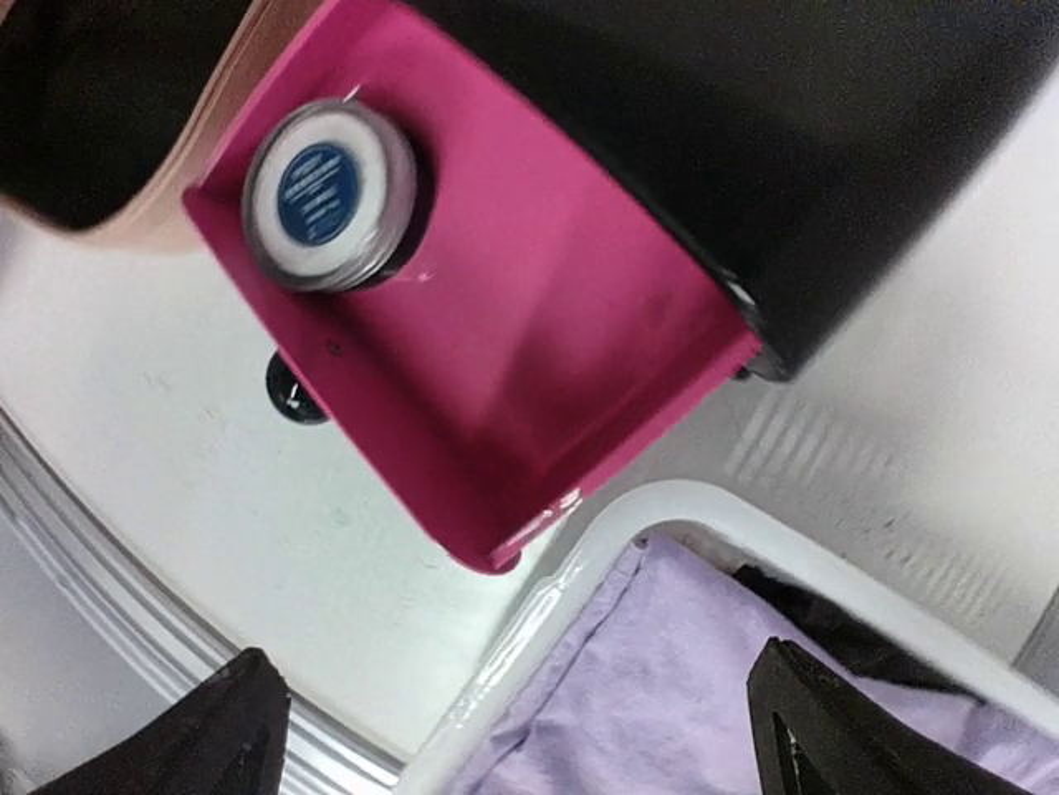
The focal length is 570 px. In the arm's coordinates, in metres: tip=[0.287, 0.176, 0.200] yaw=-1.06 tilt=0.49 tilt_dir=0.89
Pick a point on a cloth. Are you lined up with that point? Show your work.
Cloth: pixel (634, 704)
Where the gripper would land: (577, 539)
Gap right in the picture ≈ 0.024 m
Gap up in the picture ≈ -0.084 m
Picture right, in the arm's axes = (cos(yaw), sin(yaw)) = (cos(-1.06), sin(-1.06)) = (0.489, -0.872)
Picture up, in the arm's axes = (-sin(yaw), cos(yaw)) = (0.872, 0.489)
Move = gap right × picture right + gap up × picture up = 0.024 × (0.489, -0.872) + (-0.084) × (0.872, 0.489) = (-0.062, -0.062) m
New position = tip + move = (0.287, 0.176) + (-0.062, -0.062) = (0.225, 0.114) m
Length of the move = √((-0.062)² + (-0.062)²) = 0.088 m
Lined up (within 0.02 m)? 0.088 ≥ 0.02, so no
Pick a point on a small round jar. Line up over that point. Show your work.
Small round jar: pixel (333, 189)
Where the gripper would land: (577, 539)
Gap right in the picture ≈ -0.071 m
Gap up in the picture ≈ 0.117 m
Picture right, in the arm's axes = (cos(yaw), sin(yaw)) = (cos(-1.06), sin(-1.06)) = (0.489, -0.872)
Picture up, in the arm's axes = (-sin(yaw), cos(yaw)) = (0.872, 0.489)
Move = gap right × picture right + gap up × picture up = -0.071 × (0.489, -0.872) + 0.117 × (0.872, 0.489) = (0.067, 0.119) m
New position = tip + move = (0.287, 0.176) + (0.067, 0.119) = (0.354, 0.295) m
Length of the move = √(0.067² + 0.119²) = 0.137 m
Lined up already (within 0.02 m)? 0.137 ≥ 0.02, so no
